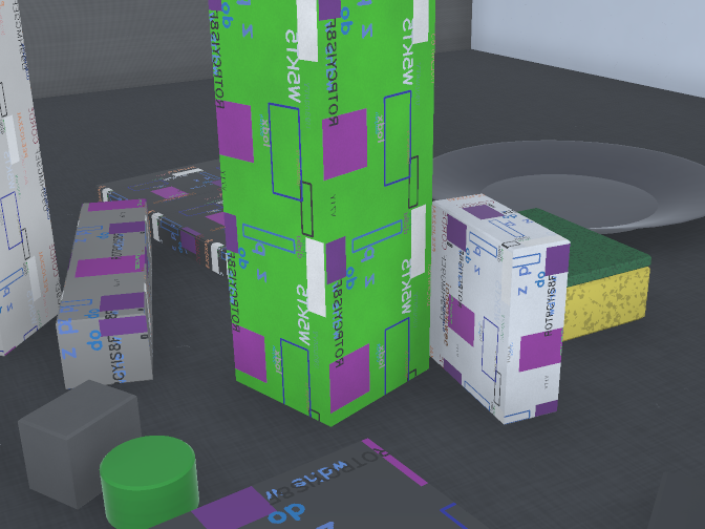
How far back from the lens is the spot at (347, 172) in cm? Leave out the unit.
38.3
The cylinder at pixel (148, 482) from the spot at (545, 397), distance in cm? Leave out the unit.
18.5
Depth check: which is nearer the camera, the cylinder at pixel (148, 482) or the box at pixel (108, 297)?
cylinder
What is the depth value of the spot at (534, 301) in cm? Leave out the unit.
39.9
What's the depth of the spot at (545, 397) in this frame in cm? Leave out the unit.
42.1
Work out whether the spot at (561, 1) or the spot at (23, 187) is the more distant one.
spot at (561, 1)
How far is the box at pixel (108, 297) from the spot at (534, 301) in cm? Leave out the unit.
21.7
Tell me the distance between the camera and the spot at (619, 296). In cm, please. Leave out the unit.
50.2
